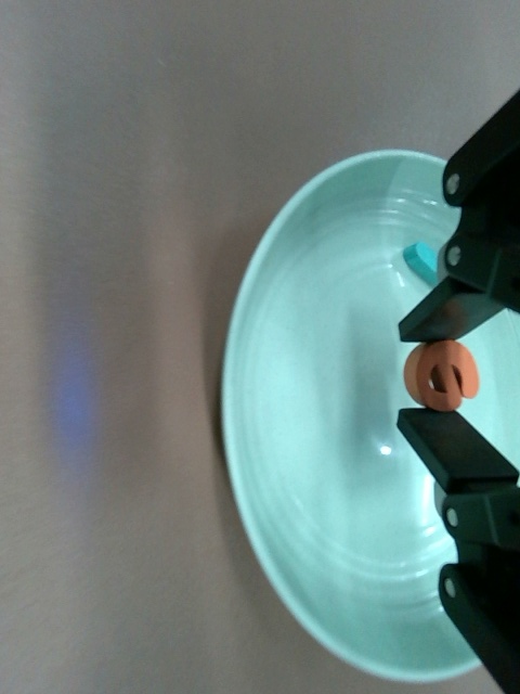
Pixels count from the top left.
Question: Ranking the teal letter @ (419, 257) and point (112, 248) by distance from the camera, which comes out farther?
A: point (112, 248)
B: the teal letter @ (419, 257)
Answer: B

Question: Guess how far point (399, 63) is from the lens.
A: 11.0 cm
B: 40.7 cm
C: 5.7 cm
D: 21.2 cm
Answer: D

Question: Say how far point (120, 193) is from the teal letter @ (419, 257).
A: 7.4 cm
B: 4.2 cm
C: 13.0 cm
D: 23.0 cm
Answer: C

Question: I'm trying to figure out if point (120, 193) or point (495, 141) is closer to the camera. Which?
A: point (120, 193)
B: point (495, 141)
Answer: B

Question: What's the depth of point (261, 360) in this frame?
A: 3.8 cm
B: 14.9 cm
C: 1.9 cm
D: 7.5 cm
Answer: B

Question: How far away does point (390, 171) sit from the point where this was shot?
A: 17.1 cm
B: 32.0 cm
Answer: A

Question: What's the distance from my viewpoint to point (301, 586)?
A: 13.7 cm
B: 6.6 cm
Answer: A

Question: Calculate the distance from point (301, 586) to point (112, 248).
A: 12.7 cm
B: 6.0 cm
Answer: A

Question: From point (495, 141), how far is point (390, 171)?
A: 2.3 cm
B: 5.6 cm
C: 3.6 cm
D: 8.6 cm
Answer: D

